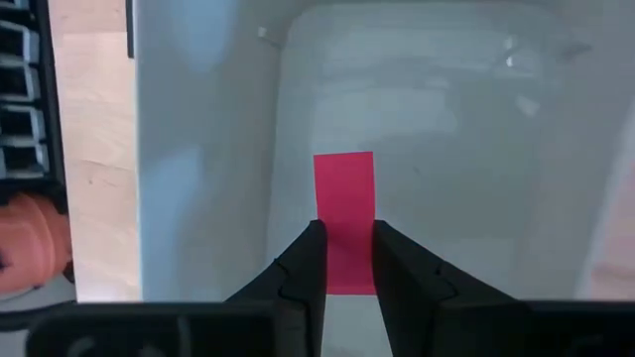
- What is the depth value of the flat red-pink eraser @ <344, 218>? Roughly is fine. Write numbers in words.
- ten centimetres
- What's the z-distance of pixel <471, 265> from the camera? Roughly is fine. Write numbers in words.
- fifteen centimetres
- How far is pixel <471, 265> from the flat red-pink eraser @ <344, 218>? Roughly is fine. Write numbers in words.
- eight centimetres
